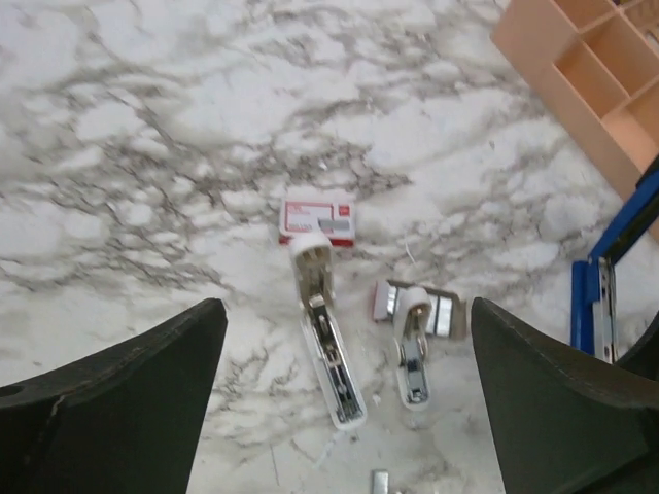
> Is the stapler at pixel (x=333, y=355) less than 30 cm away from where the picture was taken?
No
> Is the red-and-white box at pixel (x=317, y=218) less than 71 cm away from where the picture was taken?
Yes
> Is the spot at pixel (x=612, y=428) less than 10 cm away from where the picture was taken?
Yes
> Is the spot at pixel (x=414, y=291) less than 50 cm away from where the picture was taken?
Yes
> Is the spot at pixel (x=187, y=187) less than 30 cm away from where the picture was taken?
No
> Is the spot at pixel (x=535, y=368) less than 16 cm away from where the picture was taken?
Yes
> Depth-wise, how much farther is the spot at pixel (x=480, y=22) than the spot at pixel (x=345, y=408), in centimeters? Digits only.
16.5
